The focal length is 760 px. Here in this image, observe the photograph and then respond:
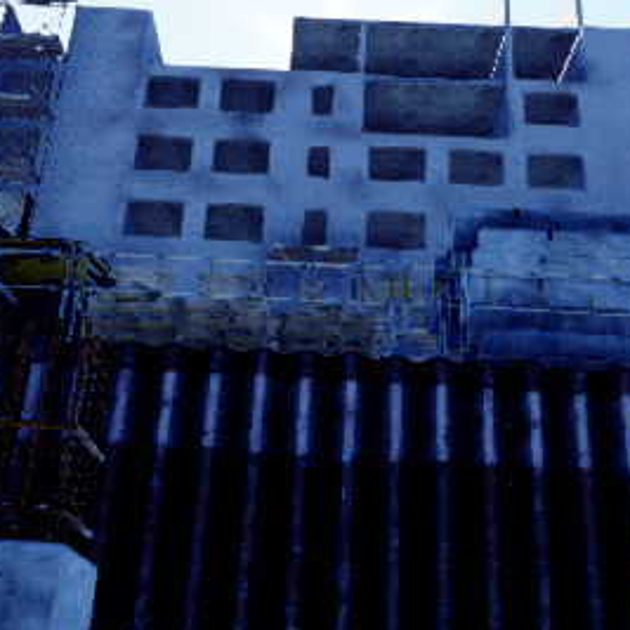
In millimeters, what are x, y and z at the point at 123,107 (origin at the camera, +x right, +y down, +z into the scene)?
(-10207, -10688, 41785)

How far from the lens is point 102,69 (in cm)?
4300

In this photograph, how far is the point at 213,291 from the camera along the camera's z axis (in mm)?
39548

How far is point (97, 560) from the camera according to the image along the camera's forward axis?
23.9 feet

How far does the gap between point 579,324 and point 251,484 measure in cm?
464

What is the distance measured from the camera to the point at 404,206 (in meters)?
39.1

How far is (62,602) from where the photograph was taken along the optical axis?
308cm

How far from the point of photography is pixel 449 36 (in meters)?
45.7

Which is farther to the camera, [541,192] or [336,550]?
[541,192]

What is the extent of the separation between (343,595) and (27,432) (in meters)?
3.79

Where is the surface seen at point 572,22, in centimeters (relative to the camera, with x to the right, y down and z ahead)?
(1449, -1615, 4659)

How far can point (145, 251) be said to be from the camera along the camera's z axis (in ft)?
123

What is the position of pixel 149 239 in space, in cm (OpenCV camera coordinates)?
(-817, -349, 3780)

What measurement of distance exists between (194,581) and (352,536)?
167 cm

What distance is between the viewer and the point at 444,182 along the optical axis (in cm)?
3985

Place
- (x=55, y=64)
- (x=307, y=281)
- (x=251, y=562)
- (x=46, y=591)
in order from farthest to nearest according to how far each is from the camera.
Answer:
1. (x=55, y=64)
2. (x=307, y=281)
3. (x=251, y=562)
4. (x=46, y=591)

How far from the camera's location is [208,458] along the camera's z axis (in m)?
7.85

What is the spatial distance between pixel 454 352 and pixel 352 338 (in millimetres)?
1867

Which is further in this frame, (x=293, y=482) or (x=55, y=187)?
(x=55, y=187)

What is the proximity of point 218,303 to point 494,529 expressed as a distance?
14.9ft

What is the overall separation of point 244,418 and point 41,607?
524 centimetres

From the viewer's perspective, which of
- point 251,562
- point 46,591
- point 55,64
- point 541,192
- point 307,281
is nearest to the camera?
point 46,591

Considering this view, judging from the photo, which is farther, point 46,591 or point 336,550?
point 336,550
